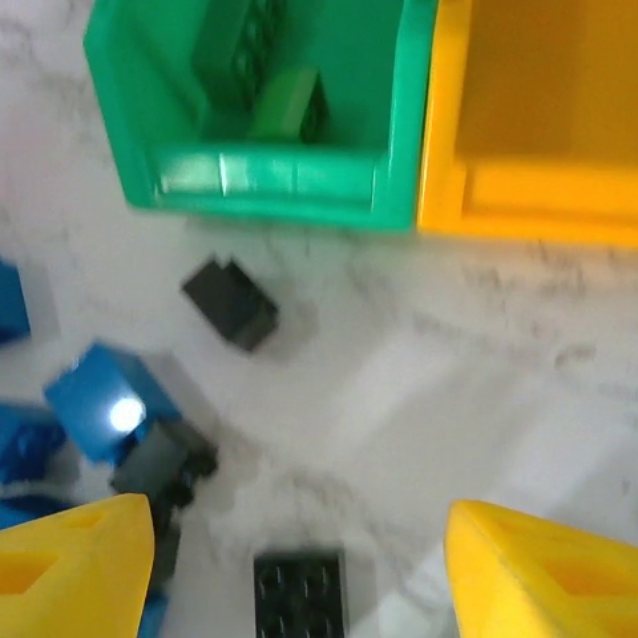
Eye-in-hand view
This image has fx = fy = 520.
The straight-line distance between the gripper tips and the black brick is 108 mm.
